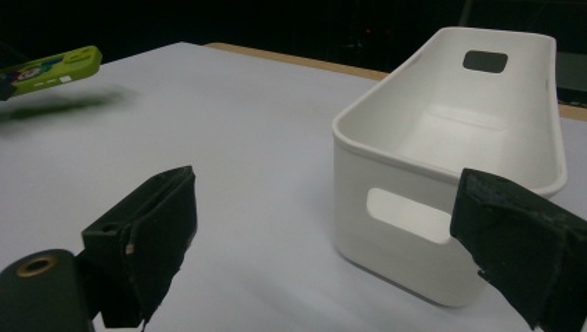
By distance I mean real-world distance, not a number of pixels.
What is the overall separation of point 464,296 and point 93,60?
1.481 ft

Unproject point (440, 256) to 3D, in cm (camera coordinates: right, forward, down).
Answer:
(7.2, 14.6, 4.5)

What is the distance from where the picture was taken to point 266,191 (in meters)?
0.258

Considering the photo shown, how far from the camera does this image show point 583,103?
61.24 inches

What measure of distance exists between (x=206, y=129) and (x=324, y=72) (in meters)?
0.234

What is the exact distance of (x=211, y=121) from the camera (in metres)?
0.365

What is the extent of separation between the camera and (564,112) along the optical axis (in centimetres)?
40.0

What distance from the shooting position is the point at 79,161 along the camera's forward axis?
1.000 ft

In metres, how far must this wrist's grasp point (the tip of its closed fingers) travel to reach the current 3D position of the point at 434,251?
0.078

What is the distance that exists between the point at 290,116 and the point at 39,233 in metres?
0.261

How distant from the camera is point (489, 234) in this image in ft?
0.246

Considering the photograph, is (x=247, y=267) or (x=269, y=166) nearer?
(x=247, y=267)

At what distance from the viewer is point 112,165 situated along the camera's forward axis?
297 millimetres

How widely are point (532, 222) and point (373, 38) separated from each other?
2.081 meters

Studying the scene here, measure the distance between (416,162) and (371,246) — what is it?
67 mm

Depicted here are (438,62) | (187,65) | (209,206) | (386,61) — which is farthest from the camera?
(386,61)

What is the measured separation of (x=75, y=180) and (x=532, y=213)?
33.4 cm

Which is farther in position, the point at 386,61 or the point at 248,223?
the point at 386,61

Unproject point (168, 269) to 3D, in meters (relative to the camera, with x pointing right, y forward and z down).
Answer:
(-0.031, 0.075, 0.026)

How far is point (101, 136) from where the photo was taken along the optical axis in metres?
0.345

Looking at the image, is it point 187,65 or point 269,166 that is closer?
point 269,166

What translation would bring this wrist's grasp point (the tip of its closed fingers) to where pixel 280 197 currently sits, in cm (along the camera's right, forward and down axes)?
(-1.9, 13.9, 2.0)

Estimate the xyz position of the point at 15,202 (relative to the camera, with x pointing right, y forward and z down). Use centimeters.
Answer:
(-23.9, 25.7, 3.2)

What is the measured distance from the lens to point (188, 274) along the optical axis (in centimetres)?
19.6

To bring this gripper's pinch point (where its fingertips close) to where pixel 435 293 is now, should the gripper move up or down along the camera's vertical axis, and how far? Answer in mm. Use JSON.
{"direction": "down", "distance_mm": 65}

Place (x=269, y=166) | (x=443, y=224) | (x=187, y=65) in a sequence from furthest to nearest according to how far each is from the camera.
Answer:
(x=187, y=65) > (x=269, y=166) > (x=443, y=224)

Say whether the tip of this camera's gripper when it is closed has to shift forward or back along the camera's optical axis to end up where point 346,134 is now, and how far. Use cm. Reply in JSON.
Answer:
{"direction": "forward", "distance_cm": 6.2}
